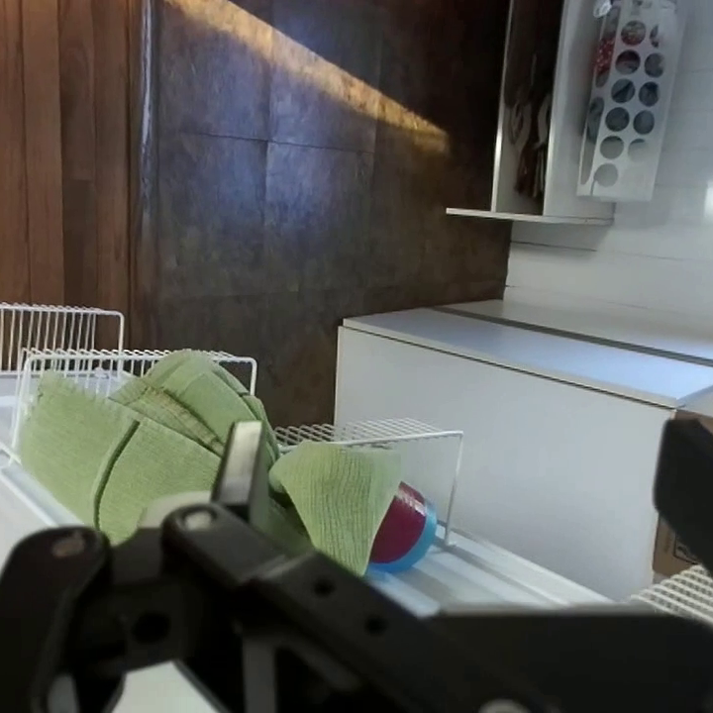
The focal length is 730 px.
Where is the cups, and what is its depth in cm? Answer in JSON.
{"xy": [404, 524], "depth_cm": 62.2}
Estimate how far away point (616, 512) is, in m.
1.186
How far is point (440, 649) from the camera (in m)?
0.079
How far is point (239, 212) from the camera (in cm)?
142.3
